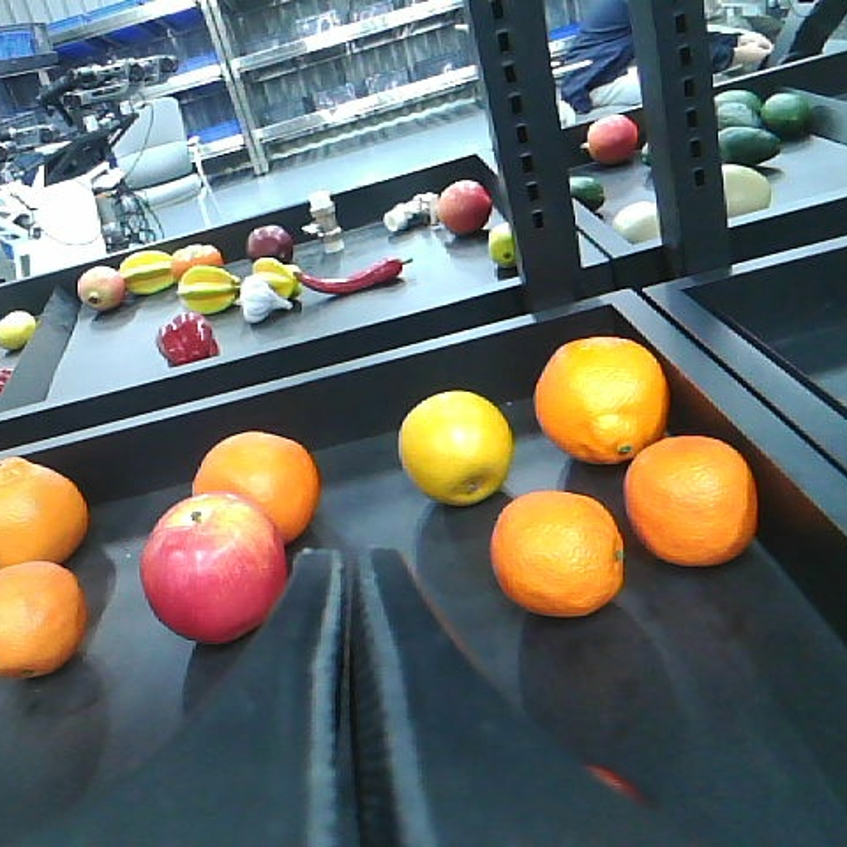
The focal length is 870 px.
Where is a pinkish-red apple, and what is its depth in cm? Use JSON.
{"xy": [464, 202], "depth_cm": 127.0}
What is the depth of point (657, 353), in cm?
65.7
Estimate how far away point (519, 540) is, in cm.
48.2
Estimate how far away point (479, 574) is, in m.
0.540
